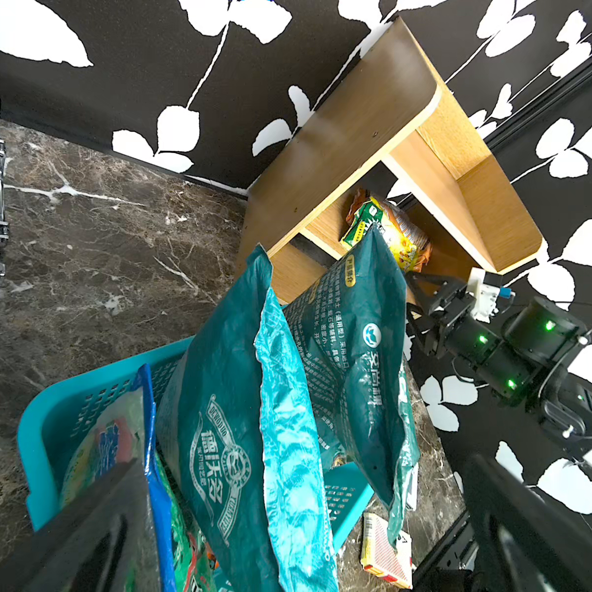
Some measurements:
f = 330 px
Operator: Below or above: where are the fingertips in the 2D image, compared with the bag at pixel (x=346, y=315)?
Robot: Below.
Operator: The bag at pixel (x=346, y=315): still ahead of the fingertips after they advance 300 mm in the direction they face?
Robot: No.
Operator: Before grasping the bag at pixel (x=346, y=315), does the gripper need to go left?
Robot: No.
